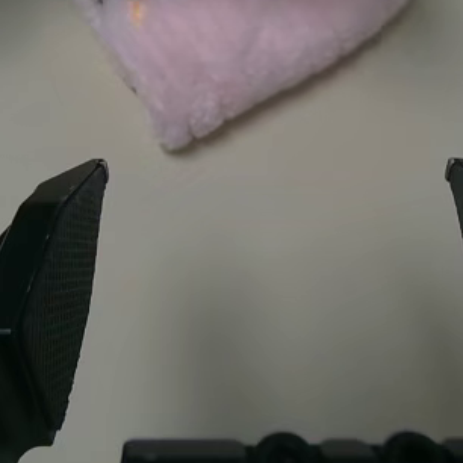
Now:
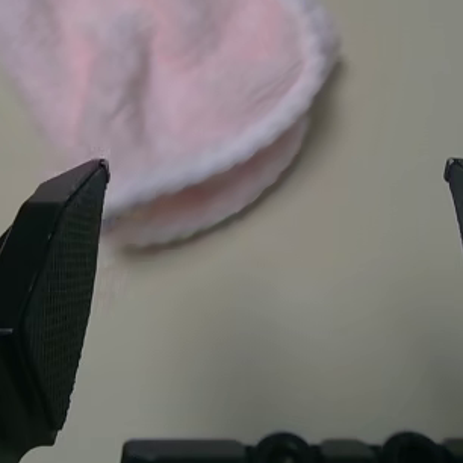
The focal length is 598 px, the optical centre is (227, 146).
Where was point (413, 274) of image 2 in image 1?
out of view
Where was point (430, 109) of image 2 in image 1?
out of view
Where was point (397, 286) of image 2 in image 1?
out of view
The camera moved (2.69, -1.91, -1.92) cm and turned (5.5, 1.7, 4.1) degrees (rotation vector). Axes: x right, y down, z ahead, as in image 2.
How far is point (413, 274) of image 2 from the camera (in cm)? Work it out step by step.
Match in image 1: out of view, so can't triangulate
Depth ≈ 26.0 cm
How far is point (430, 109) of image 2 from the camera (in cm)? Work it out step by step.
Match in image 1: out of view, so can't triangulate
Depth ≈ 28.5 cm
